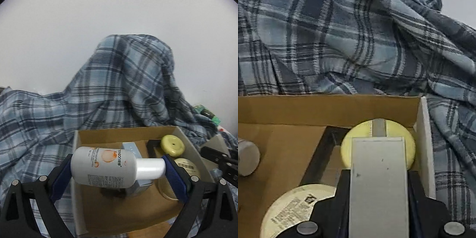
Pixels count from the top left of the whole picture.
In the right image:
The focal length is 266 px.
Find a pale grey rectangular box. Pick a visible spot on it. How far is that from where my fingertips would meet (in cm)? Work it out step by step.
Where the fingertips would meet: at (378, 182), depth ~ 12.9 cm
Pale grey rectangular box: at (379, 201), depth ~ 8.5 cm
Forward = object depth - fingertip depth = 8.5 - 12.9 = -4.4 cm
Right of the fingertips ~ 0.0 cm
Down from the fingertips ~ -0.6 cm
Distance = sqrt(forward**2 + right**2 + down**2) = sqrt((-4.4)**2 + 0.0**2 + (-0.6)**2) = 4.4 cm
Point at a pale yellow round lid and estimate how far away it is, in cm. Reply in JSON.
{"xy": [357, 142], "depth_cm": 9.6}
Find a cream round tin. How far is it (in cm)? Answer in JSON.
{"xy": [290, 210], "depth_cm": 14.9}
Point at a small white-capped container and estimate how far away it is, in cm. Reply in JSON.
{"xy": [245, 155], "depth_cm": 21.6}
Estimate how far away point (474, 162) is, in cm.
19.6
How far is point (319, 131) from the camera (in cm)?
25.6
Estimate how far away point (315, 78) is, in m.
0.229
